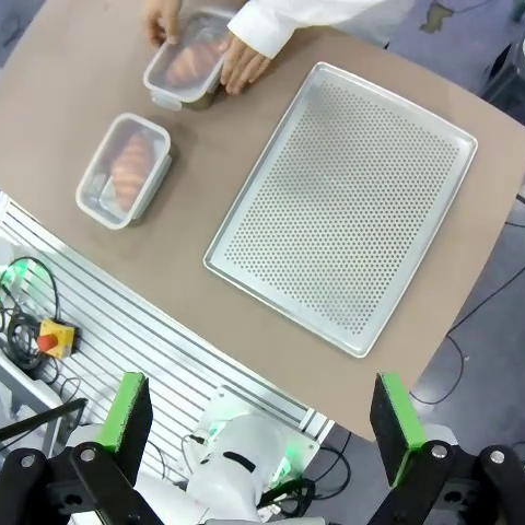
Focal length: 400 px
### how wide the perforated tray is (meters)? Answer in a sentence.
I'd estimate 0.308 meters.

### What's the depth to the golden croissant-shaped bread @ (133, 163) (meters)? Tell me briefly.
Roughly 0.685 meters.

